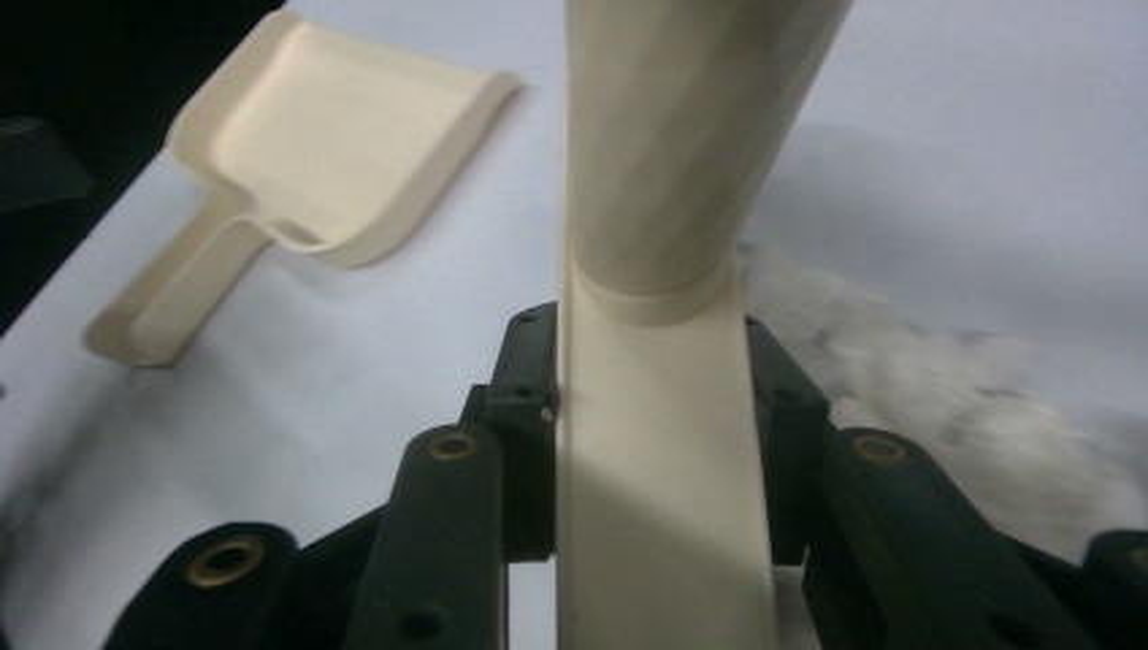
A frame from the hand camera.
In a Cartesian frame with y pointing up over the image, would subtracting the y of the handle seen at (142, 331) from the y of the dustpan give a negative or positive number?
Positive
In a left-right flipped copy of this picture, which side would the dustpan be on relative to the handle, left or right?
Left
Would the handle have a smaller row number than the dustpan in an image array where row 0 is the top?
No
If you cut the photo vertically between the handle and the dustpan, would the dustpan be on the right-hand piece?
Yes
